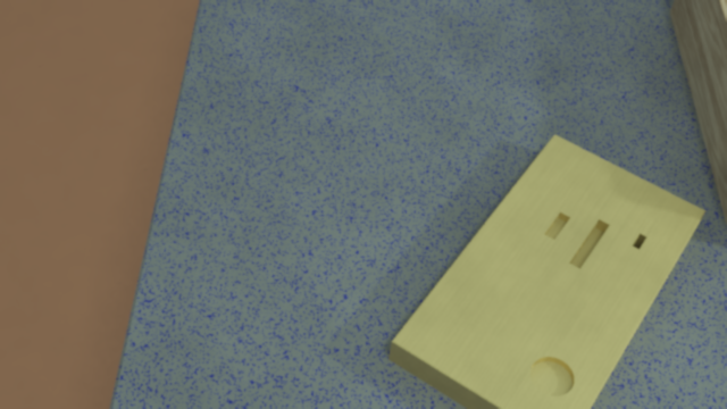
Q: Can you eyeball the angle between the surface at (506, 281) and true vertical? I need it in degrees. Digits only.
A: 90
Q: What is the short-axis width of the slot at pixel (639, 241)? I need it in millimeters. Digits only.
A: 4
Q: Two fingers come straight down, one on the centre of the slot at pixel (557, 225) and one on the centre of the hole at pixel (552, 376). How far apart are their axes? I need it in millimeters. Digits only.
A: 100
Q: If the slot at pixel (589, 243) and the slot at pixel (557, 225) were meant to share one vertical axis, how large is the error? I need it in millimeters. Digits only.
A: 21
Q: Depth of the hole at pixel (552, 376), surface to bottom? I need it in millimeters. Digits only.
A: 4
